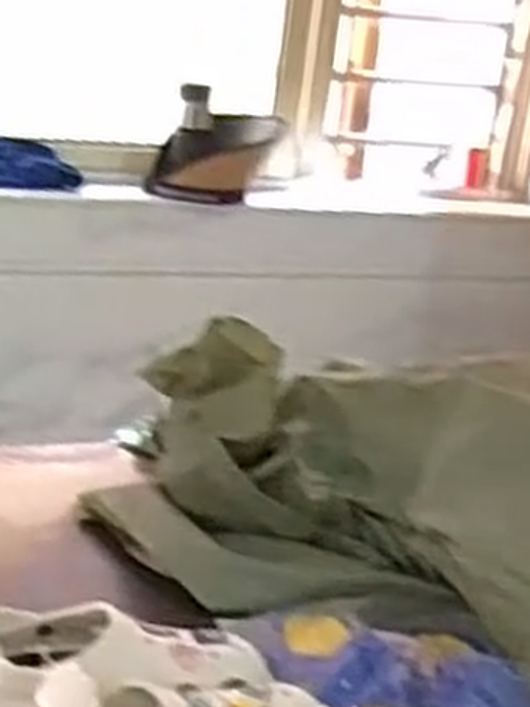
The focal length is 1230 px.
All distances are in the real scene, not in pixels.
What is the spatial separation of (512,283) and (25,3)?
2.892 ft

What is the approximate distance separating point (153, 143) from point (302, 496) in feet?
2.900

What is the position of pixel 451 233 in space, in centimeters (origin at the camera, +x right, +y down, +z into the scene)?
(29.9, -18.9, 202.7)

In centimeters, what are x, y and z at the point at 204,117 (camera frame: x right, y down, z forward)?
(-9.0, -34.2, 184.0)

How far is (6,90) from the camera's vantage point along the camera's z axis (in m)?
1.830

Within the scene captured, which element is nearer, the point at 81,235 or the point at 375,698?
the point at 375,698

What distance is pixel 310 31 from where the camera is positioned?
6.370 ft

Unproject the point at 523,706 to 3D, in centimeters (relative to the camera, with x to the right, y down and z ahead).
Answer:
(19.8, 27.0, 93.1)

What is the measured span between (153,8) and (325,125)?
0.353 metres

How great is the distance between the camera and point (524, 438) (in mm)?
1110

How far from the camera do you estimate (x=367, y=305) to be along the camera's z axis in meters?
2.030

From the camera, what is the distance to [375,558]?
1.137 m

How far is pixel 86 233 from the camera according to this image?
1802 millimetres

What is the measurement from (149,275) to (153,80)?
0.291 m

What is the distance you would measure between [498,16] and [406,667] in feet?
4.865

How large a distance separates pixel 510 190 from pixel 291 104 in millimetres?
439

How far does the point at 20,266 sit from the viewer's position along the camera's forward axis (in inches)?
71.07

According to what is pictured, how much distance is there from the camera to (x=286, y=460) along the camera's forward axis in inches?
45.85

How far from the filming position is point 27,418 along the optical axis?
73.44 inches

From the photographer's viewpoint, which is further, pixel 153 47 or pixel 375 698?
pixel 153 47
